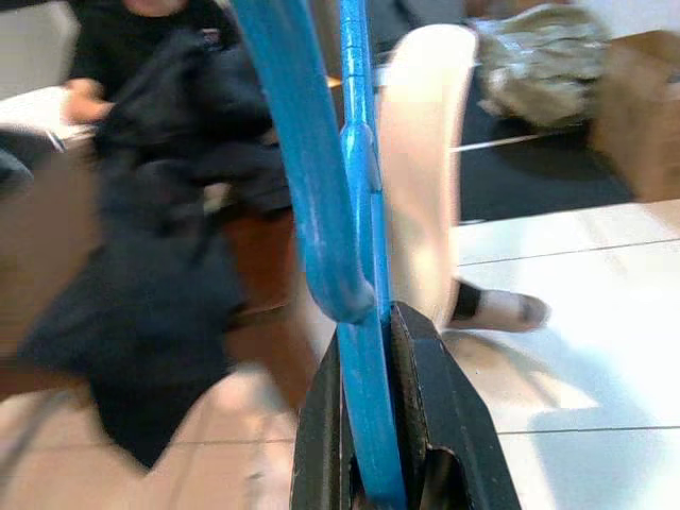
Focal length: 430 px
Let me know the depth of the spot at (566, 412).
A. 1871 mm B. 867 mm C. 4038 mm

B

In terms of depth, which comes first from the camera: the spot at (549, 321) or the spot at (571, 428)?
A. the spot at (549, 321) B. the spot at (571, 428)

B

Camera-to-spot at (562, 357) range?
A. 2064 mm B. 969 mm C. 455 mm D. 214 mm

B

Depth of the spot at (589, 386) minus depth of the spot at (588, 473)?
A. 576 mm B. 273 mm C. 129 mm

C

